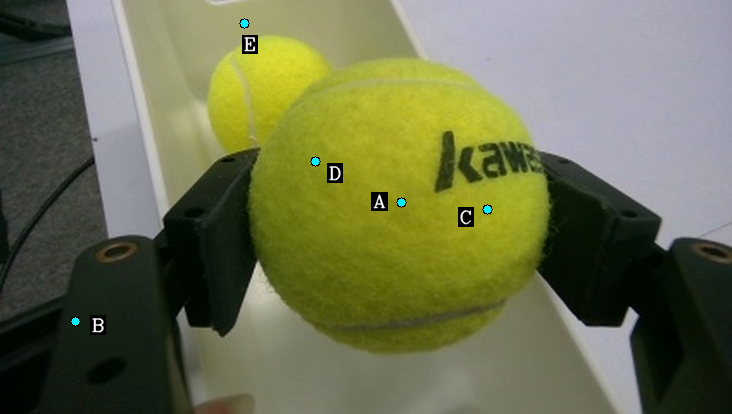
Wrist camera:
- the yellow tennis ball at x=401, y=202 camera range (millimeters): 69
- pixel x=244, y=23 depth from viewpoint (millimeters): 197
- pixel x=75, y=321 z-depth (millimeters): 56
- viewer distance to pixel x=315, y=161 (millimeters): 72
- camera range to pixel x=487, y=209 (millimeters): 70
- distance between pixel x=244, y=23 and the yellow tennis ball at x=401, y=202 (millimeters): 176
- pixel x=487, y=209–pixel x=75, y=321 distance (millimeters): 70
